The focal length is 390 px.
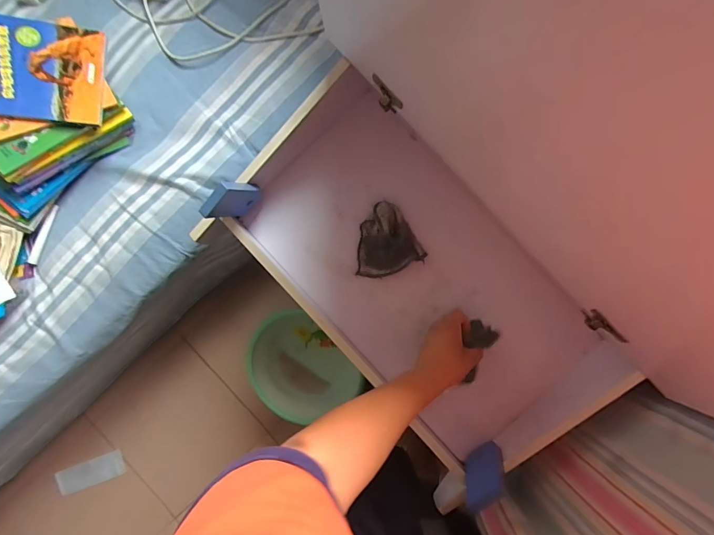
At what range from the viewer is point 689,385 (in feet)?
1.567

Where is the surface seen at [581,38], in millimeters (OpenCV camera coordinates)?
(278, -282, 504)

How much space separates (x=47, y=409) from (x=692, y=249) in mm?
1281

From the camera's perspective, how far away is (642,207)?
0.506 meters

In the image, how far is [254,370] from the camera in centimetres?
97.0

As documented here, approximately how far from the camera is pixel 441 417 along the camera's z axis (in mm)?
664

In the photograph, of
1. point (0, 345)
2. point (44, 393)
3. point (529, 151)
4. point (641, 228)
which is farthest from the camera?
point (44, 393)

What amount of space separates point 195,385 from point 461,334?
1.073 m

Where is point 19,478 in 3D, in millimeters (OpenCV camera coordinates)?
(-1138, 712, 1279)

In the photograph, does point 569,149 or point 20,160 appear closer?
point 569,149

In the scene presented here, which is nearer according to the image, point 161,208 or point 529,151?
point 529,151

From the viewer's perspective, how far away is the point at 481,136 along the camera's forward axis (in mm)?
606

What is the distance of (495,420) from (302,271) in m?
0.417

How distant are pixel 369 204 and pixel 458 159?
16.0cm

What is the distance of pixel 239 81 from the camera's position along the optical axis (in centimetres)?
79.9

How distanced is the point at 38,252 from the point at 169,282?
0.248 meters

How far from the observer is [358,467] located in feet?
1.221

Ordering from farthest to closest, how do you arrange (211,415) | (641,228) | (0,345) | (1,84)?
1. (211,415)
2. (0,345)
3. (1,84)
4. (641,228)

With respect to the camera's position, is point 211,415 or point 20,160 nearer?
point 20,160

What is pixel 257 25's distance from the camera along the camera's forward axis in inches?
31.36

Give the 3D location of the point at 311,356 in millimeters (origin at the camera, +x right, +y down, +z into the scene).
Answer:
(-118, 234, 1010)

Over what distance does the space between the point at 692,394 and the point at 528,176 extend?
1.148ft

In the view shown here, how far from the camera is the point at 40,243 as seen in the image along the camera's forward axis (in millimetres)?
788
